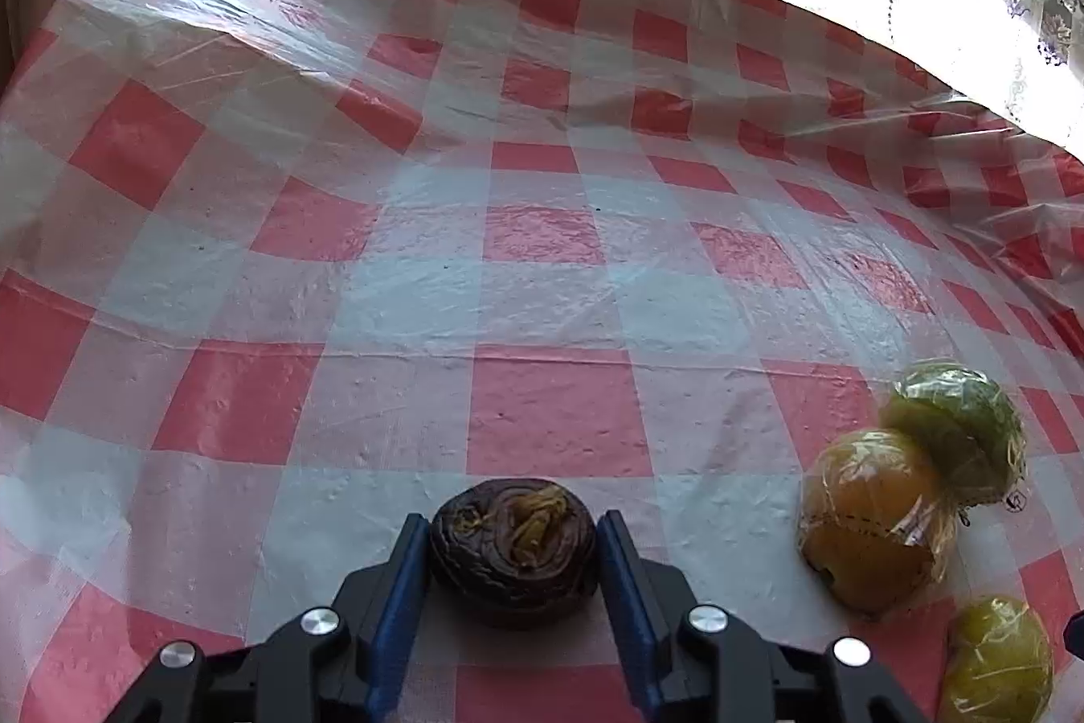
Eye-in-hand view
If you packed items into a bag while scanning the picture left to right, would the dark wrinkled fruit at pixel <511, 546> go in after the green fruit at pixel <930, 387>? Answer: no
Name the side of the green fruit at pixel <930, 387> where the dark wrinkled fruit at pixel <511, 546> isn't, left or right. Answer: right
